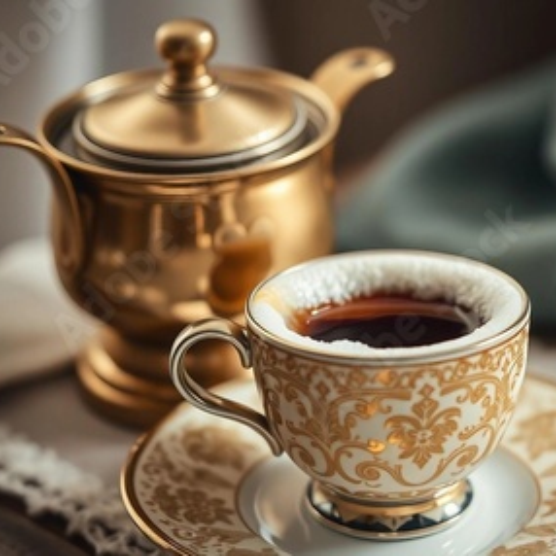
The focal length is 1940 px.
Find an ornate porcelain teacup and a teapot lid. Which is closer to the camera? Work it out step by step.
Ornate porcelain teacup: at (378, 380), depth ~ 61.3 cm
Teapot lid: at (189, 113), depth ~ 73.2 cm
Compare the depths: 61.3 < 73.2
Closer to the camera: ornate porcelain teacup
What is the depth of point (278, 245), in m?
0.741
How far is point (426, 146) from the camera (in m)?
0.948
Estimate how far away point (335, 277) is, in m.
0.670
